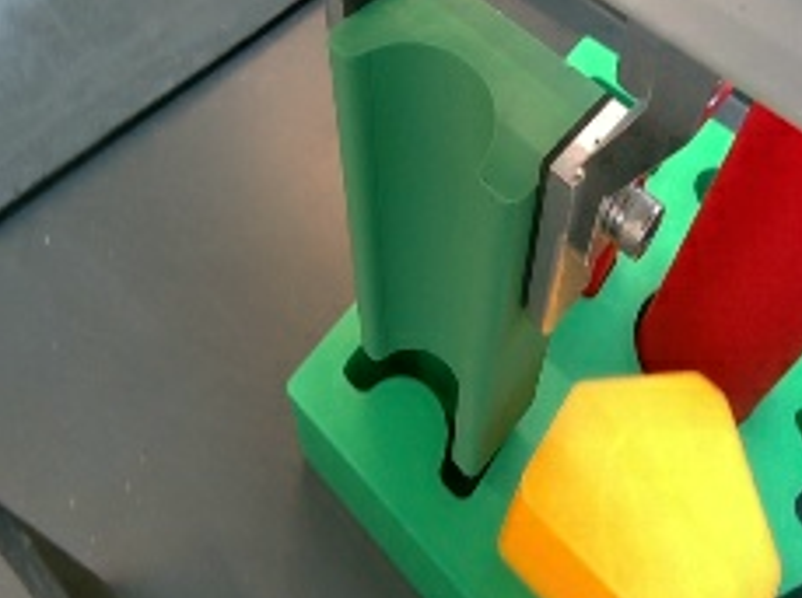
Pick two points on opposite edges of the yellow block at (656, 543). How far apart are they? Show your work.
Actual size ≈ 6.6 cm
Opposite edges: (530, 584), (760, 511)
Size in the image = √((760 − 530)² + (584 − 511)²) = 241 px
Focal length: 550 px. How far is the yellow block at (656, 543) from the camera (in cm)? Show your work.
Distance from the camera = focal length × actual size / size in the image = 550 × 6.6 / 241 = 15.1 cm
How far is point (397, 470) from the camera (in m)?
0.197
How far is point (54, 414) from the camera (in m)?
0.250
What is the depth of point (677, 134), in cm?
9.8
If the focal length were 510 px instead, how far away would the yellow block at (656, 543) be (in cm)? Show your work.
Distance from the camera = focal length × actual size / size in the image = 510 × 6.6 / 241 = 14.0 cm
